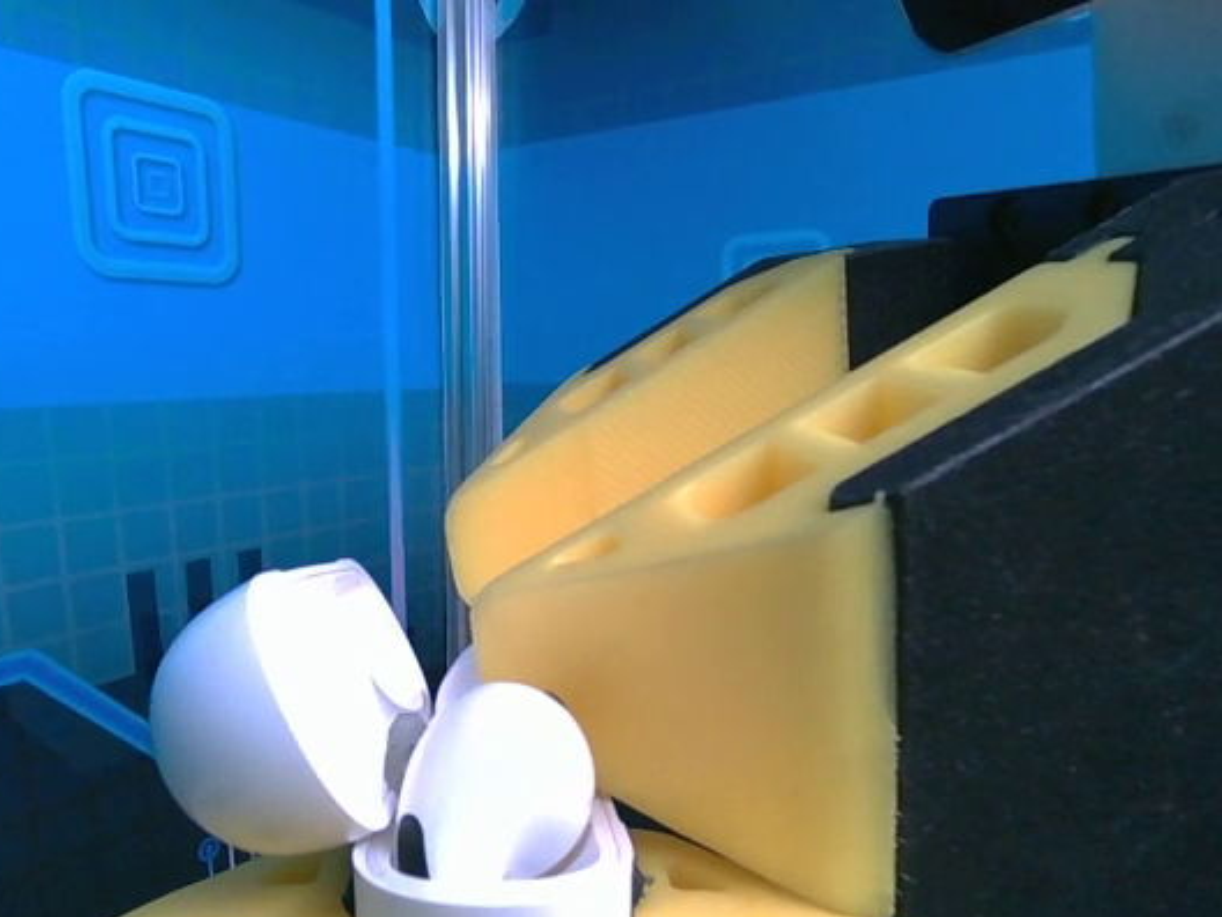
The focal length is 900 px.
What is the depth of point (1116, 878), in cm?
7.0
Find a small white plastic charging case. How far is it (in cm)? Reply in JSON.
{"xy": [285, 684], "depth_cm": 6.1}
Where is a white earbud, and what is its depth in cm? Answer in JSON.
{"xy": [501, 776], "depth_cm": 6.7}
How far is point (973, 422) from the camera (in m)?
0.062
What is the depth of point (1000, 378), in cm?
6.5
